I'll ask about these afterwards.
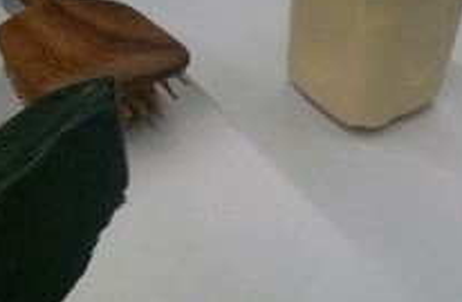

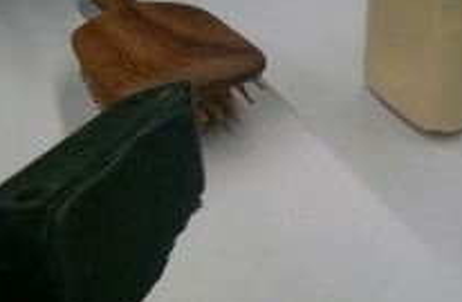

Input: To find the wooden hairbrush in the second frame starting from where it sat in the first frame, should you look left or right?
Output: right
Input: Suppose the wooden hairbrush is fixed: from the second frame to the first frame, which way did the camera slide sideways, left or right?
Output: right
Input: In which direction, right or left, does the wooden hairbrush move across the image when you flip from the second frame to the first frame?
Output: left
